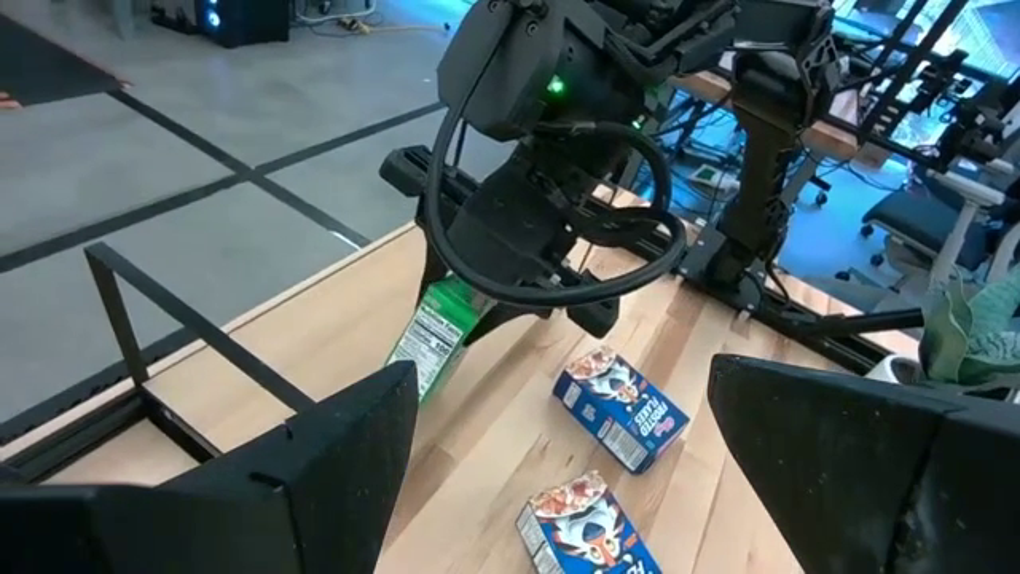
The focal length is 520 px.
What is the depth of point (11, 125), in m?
1.945
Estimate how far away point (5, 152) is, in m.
1.832
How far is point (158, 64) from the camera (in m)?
2.615
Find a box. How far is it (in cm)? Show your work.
Position in the image: (625, 412)
Opposite edges: (573, 362), (664, 449)
Size in the image = √((664 − 573)² + (449 − 362)²) = 126 px
True size ≈ 12.2 cm
Distance = focal length × true size ÷ size in the image = 520 × 12.2 ÷ 126 = 50.3 cm
